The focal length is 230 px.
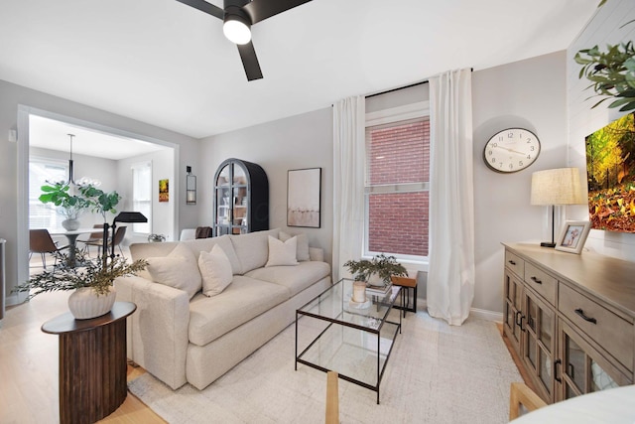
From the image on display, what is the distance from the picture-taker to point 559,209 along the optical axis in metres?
2.23

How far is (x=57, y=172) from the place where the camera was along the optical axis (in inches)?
223

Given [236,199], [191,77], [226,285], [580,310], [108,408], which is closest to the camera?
[580,310]

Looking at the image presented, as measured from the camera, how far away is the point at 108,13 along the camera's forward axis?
1.85 metres

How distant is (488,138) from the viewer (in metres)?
2.51

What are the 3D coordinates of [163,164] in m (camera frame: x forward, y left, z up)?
(5.58, 3.68, 1.14)

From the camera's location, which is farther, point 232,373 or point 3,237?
point 3,237

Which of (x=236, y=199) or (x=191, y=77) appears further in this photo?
(x=236, y=199)

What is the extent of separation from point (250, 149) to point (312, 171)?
1.44 meters

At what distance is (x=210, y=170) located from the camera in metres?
4.90

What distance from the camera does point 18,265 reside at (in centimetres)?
287

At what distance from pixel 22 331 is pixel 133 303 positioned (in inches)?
69.4

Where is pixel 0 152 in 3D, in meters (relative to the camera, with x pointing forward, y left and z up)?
(2.78, 3.77, 0.71)

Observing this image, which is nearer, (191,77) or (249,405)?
(249,405)

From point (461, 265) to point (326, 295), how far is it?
151 centimetres

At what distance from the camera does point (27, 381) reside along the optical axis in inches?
64.1

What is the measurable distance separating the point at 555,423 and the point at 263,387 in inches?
64.4

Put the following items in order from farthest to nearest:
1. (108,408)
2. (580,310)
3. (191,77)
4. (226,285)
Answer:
(191,77) > (226,285) > (108,408) > (580,310)

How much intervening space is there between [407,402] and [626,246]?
1741mm

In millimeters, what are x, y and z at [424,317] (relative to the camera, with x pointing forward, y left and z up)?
(2619, -1195, -1178)

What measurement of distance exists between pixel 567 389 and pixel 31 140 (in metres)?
8.61

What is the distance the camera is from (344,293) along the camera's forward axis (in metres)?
2.23

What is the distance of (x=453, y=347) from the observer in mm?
2061
